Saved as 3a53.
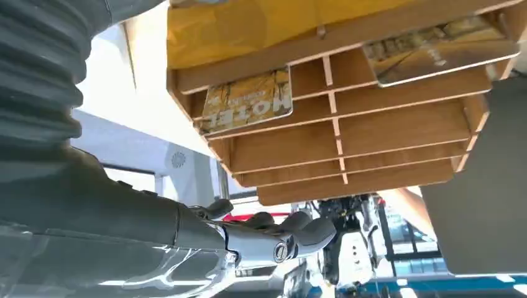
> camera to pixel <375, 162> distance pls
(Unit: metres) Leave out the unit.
0.246
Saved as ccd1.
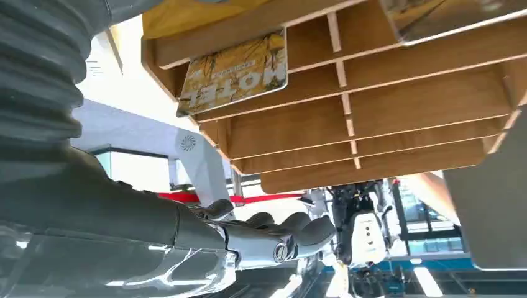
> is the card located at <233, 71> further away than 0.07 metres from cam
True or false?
True.
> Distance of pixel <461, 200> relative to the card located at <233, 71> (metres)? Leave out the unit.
0.272
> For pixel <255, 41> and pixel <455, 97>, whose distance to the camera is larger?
pixel <455, 97>
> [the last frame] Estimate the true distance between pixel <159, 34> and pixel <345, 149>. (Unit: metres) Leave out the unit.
0.160
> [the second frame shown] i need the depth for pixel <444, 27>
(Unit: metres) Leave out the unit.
0.091
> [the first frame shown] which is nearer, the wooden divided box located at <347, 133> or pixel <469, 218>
wooden divided box located at <347, 133>
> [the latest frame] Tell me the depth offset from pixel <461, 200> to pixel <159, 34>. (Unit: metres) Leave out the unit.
-0.116
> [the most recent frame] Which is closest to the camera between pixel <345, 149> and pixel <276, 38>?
pixel <276, 38>
